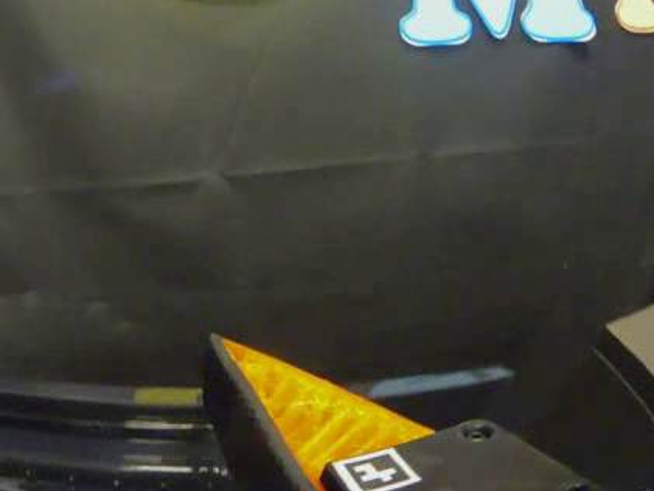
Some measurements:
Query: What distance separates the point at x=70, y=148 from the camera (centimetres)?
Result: 56.1 centimetres
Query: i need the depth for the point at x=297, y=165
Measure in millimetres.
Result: 687 millimetres
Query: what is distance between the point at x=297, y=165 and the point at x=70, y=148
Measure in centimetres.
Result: 30.3 centimetres
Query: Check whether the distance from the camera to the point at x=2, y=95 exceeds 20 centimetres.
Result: Yes
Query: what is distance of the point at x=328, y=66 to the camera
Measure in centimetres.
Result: 65.7 centimetres
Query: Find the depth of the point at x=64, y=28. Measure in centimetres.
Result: 51.1 centimetres
